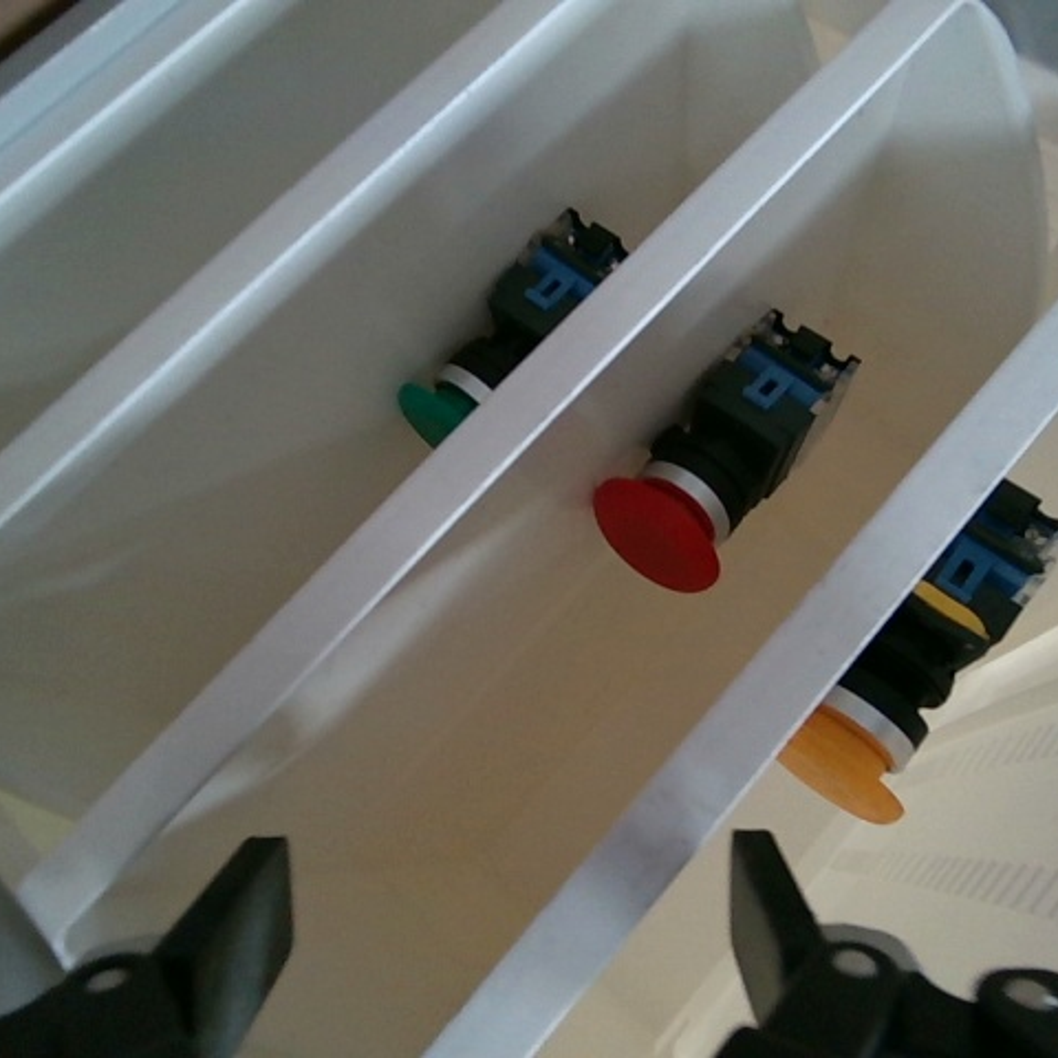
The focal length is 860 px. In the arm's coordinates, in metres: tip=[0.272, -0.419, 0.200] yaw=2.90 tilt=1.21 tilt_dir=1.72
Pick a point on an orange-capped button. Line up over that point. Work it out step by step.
Orange-capped button: at (856, 772)
Where the gripper would land: (181, 510)
Gap right in the image: about 0.072 m
Gap up in the image: about -0.038 m
Image right, in the arm's axes = (cos(yaw), sin(yaw)) = (cos(2.90), sin(2.90)) = (-0.971, 0.239)
Image up, in the arm's axes = (-sin(yaw), cos(yaw)) = (-0.239, -0.971)
Move = gap right * image right + gap up * image up = 0.072 * (-0.971, 0.239) + (-0.038) * (-0.239, -0.971) = (-0.061, 0.054) m
New position = tip + move = (0.272, -0.419) + (-0.061, 0.054) = (0.211, -0.365) m
Length of the move = sqrt((-0.061)^2 + 0.054^2) = 0.081 m
Lined up to begin with (within 0.02 m)? 0.081 >= 0.02, so no
